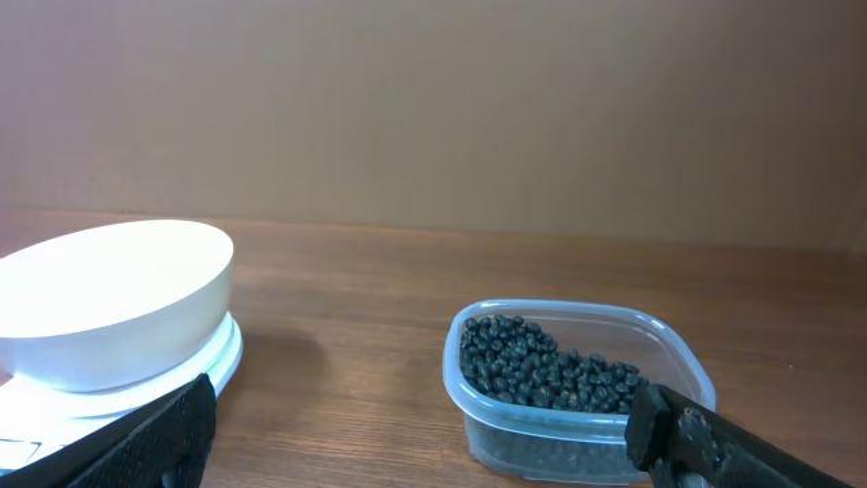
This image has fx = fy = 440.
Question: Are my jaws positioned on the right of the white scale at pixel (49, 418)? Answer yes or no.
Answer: yes

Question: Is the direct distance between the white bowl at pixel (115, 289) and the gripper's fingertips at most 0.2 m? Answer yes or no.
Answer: no

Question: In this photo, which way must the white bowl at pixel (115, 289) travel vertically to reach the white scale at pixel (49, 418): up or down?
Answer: down

